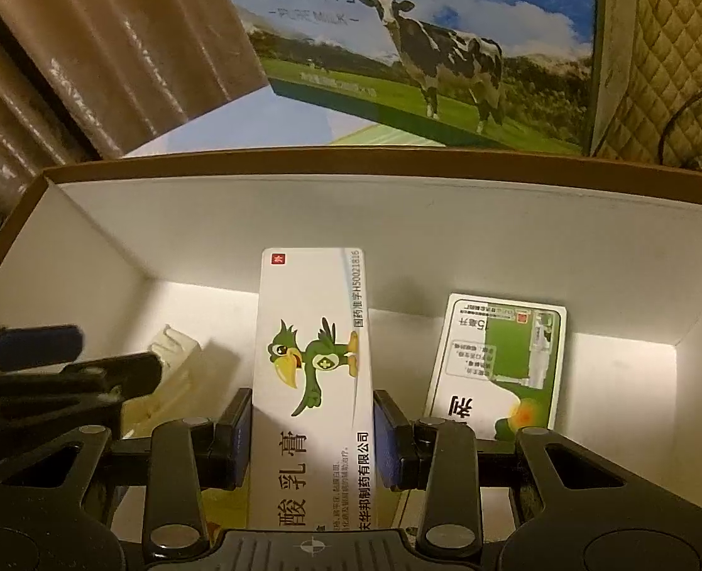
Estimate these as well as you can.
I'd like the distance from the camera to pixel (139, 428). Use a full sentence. Relative to the camera, pixel (139, 428) sits at a depth of 21.7 centimeters.
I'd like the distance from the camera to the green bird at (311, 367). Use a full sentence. Relative to the camera, the green bird at (311, 367) sits at a depth of 13.6 centimeters.
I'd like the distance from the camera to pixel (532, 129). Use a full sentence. Relative to the camera, pixel (532, 129) sits at a depth of 24.6 centimeters.
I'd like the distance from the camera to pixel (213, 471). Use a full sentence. Relative to the camera, pixel (213, 471) sits at a depth of 9.3 centimeters.
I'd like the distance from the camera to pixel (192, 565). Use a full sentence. Relative to the camera, pixel (192, 565) sits at a depth of 5.0 centimeters.
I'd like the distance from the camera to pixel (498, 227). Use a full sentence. Relative to the camera, pixel (498, 227) sits at a depth of 16.8 centimeters.
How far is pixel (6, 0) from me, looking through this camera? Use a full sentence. From where the picture was taken, pixel (6, 0) is about 80.2 centimeters away.
